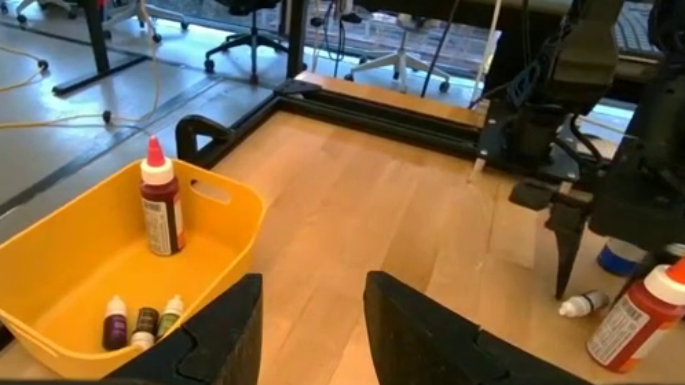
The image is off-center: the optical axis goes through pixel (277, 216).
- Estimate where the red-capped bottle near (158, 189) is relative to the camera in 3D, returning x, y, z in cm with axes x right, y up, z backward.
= (-10.5, 2.3, -39.3)
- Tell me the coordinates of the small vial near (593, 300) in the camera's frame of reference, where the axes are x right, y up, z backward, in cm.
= (29.0, -7.8, -40.4)
